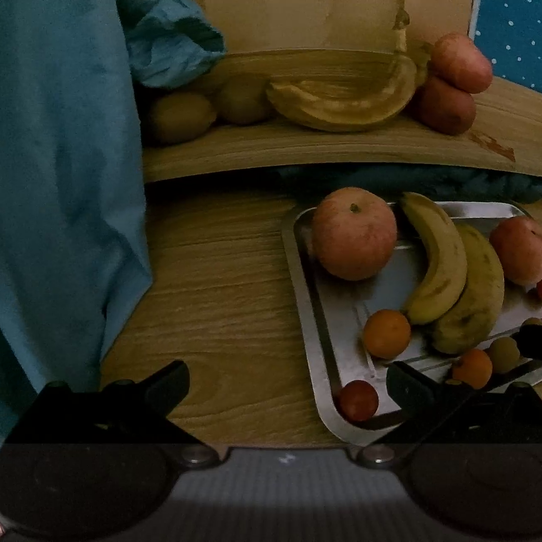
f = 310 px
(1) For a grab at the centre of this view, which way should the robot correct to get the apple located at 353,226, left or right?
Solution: Right.
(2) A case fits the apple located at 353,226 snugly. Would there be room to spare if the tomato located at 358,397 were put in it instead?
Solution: Yes.
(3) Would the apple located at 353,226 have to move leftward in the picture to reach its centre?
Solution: Yes.
